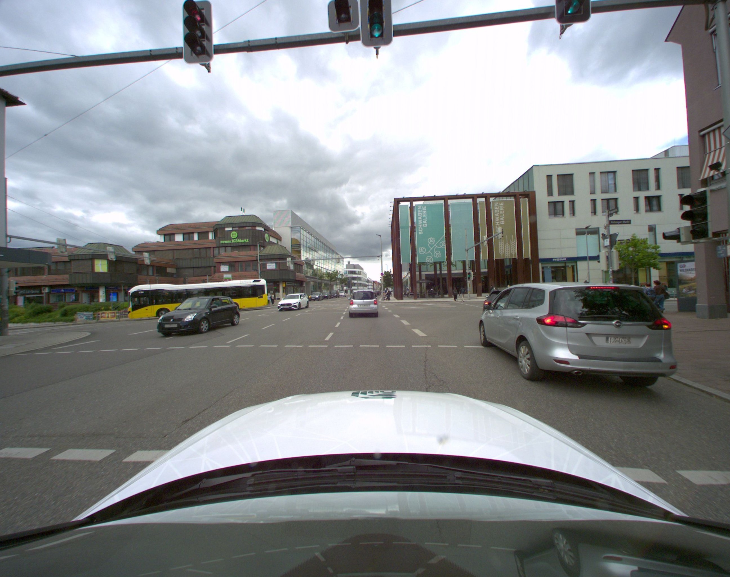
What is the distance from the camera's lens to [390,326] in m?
11.0

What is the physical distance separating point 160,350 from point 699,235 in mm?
11969

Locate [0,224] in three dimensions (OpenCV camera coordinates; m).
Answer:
(-15.80, -2.64, 11.68)

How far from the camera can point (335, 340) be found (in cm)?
820

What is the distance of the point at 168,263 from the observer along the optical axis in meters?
49.2

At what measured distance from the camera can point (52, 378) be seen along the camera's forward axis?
5172 millimetres

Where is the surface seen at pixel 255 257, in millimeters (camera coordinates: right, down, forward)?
(-18494, -4738, 44194)

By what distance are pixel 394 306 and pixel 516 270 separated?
24.1m

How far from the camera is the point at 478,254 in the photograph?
33957mm

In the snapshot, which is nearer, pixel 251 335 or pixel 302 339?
pixel 302 339

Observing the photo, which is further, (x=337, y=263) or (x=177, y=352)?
(x=337, y=263)

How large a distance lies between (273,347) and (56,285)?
5096 centimetres

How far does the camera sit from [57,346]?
32.4ft

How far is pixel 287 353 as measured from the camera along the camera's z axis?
665cm

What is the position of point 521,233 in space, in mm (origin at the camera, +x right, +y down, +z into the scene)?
(18673, -6508, 33764)

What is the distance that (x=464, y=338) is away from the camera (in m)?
8.25

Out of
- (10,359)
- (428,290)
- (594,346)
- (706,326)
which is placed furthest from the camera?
(428,290)

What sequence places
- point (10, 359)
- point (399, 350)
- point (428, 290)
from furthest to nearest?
1. point (428, 290)
2. point (10, 359)
3. point (399, 350)

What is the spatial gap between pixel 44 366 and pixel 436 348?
9.18m

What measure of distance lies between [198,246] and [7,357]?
158 ft

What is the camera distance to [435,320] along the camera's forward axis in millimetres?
13240

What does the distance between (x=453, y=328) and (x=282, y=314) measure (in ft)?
38.9
